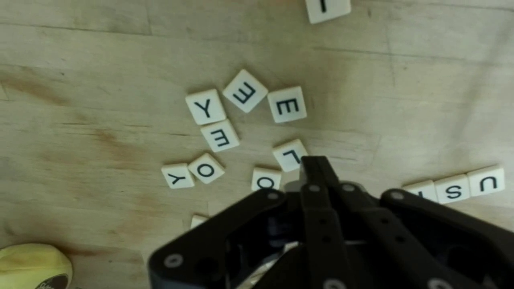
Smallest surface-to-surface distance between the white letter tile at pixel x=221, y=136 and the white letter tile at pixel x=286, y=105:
2.6 centimeters
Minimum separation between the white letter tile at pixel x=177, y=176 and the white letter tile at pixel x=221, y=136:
2.4 centimeters
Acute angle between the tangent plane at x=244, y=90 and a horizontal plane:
1°
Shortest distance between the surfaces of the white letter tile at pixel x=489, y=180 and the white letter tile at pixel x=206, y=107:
15.1 centimeters
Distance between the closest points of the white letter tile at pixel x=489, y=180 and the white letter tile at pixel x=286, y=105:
10.7 centimeters
